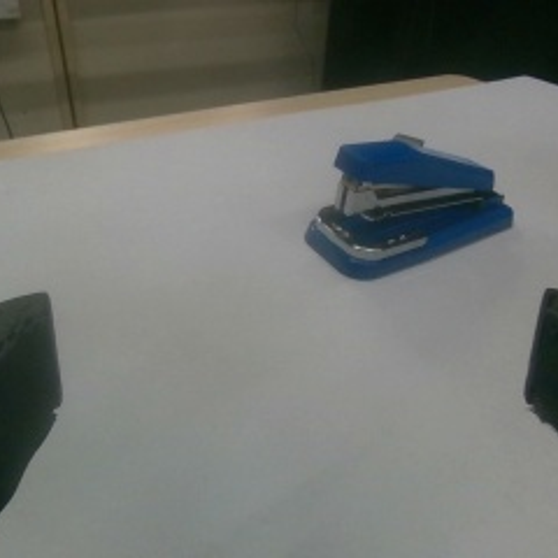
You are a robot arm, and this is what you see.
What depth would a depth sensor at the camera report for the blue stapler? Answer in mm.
289 mm

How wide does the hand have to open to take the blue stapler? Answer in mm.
72 mm

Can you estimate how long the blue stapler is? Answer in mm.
112 mm

